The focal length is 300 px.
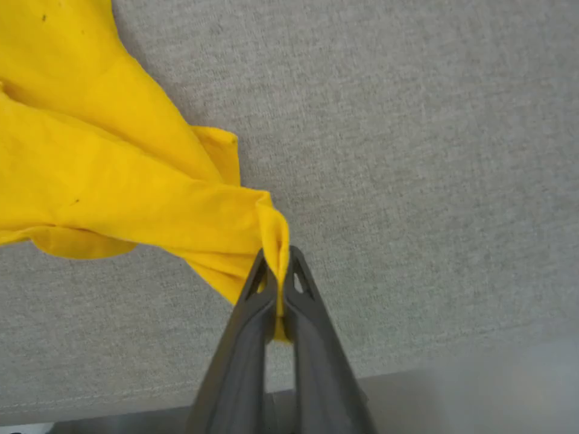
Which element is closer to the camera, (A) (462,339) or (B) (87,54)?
(B) (87,54)

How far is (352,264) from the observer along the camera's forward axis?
0.151 metres

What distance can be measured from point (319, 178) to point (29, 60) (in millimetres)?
153

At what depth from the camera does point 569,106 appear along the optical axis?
14.1 centimetres

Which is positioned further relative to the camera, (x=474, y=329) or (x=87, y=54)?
(x=474, y=329)

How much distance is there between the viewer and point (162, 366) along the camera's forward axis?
15.1cm

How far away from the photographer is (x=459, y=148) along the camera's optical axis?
145mm

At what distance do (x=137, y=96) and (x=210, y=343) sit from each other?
126 mm

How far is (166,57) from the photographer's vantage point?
146mm

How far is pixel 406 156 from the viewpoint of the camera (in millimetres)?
144

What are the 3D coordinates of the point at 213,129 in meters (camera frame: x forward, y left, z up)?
(0.140, 0.036, 0.041)

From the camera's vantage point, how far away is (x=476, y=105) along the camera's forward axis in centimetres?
14.2

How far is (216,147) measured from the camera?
141mm

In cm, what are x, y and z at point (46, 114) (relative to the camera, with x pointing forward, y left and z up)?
(13.2, 11.4, 4.8)

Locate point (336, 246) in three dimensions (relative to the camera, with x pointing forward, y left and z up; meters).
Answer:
(0.149, -0.023, -0.015)

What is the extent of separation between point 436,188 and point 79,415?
221 millimetres

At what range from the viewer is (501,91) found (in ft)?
0.464

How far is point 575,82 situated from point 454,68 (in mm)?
60

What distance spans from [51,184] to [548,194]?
0.788 ft

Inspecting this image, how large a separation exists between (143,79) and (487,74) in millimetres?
163
